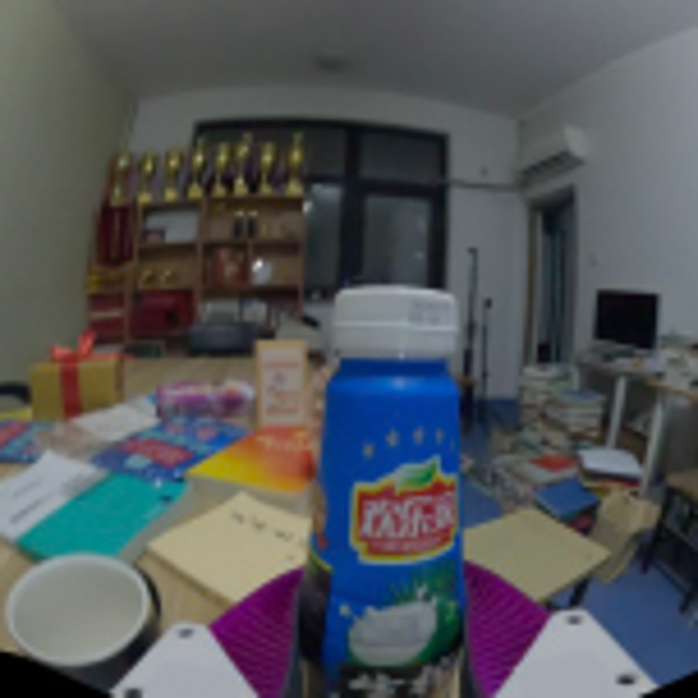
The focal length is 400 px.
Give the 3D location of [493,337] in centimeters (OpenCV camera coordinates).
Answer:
(137.9, -13.8, 368.9)

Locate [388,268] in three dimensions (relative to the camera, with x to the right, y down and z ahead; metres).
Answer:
(0.336, -0.723, 3.521)

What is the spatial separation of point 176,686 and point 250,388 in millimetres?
794

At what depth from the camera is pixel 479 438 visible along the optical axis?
3.079 m

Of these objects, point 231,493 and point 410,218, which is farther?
point 410,218

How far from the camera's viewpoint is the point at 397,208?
3.470m

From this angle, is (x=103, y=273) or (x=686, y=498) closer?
(x=686, y=498)

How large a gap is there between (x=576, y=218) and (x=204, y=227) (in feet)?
9.609

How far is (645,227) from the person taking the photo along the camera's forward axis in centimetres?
188.9

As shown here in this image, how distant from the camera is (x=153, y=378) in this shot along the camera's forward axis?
3.610 ft

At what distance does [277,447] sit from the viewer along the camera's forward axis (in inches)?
21.97

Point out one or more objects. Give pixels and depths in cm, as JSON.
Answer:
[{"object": "white cup", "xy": [80, 613], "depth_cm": 12.2}, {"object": "bottle", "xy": [397, 516], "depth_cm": 8.7}]

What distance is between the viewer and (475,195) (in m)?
3.520

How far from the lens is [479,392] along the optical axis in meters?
3.678

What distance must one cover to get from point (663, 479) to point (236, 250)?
3508 millimetres

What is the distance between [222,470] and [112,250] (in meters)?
3.155

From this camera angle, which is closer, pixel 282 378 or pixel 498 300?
pixel 282 378

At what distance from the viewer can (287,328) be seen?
3044mm
